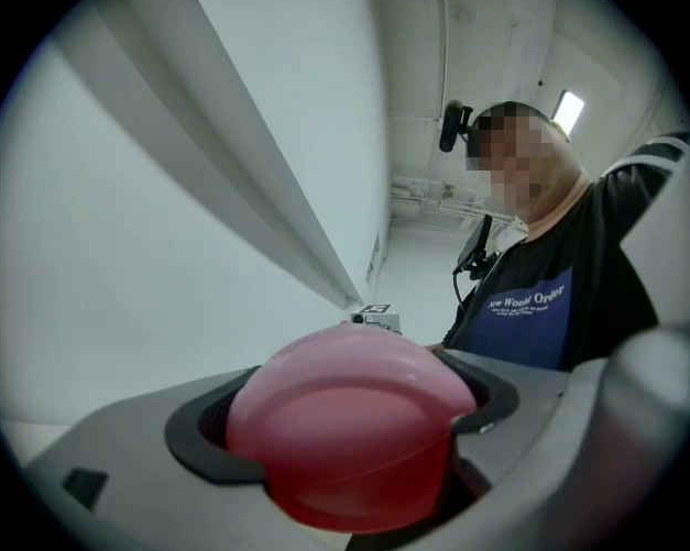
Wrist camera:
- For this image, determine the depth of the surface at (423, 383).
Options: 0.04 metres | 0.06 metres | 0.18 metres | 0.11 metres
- 0.06 metres
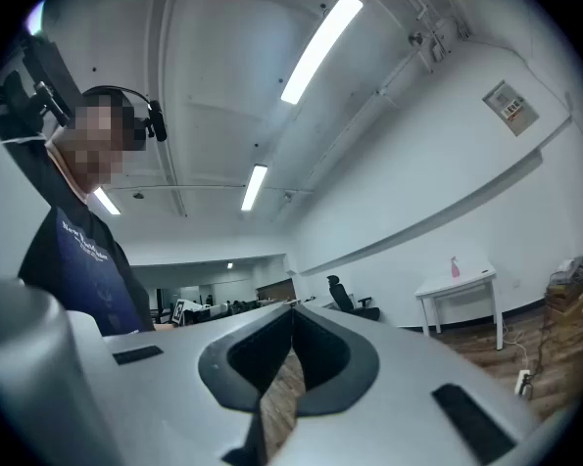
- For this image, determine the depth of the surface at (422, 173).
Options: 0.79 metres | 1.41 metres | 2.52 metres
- 1.41 metres
